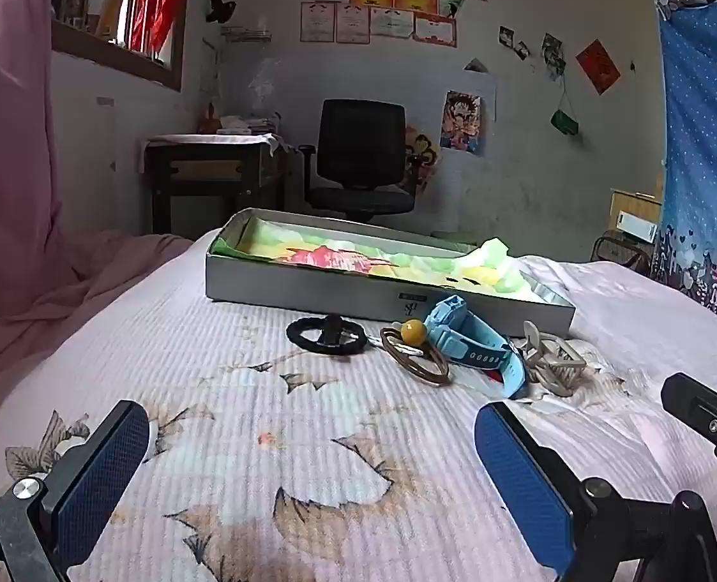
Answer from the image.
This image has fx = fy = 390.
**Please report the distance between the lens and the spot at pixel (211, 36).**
Roughly 61.8 in.

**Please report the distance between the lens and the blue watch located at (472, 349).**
Roughly 10.8 in.

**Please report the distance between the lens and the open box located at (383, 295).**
Roughly 12.2 in.

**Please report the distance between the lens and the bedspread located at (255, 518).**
Roughly 4.9 in.

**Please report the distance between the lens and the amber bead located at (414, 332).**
Roughly 10.4 in.

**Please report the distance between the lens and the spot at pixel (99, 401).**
Roughly 6.7 in.

